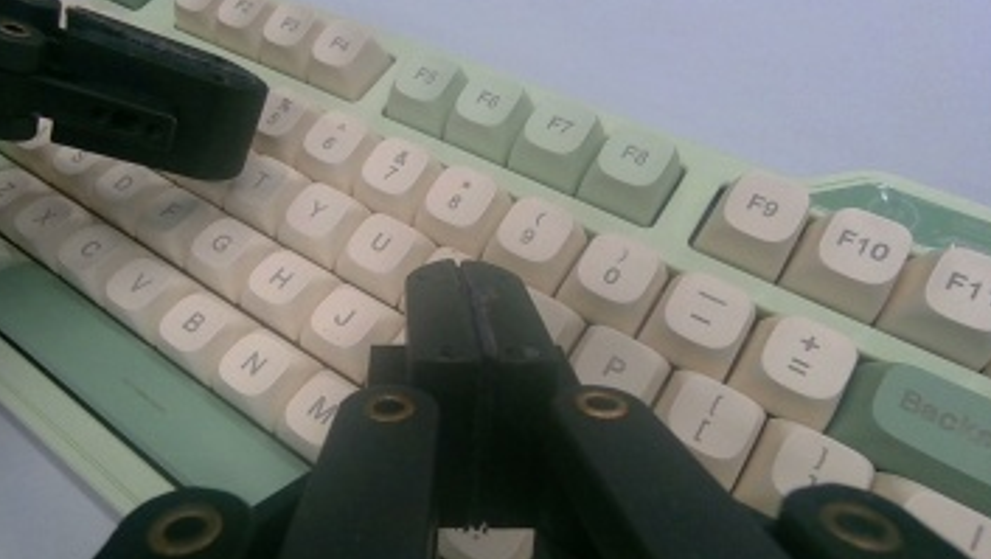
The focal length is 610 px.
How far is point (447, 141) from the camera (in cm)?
15.4
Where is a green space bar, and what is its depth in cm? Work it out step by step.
Pixel: (161, 408)
Endpoints: (109, 423), (161, 354)
Size in the image = sqrt((161 - 109)^2 + (423 - 354)^2) = 86 px
Actual size: about 1.8 cm
Distance from the camera = focal length * actual size / size in the image = 610 * 1.8 / 86 = 12.8 cm
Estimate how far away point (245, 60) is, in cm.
17.9
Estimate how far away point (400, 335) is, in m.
0.127
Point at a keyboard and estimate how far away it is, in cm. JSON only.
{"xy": [164, 307], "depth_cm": 13.6}
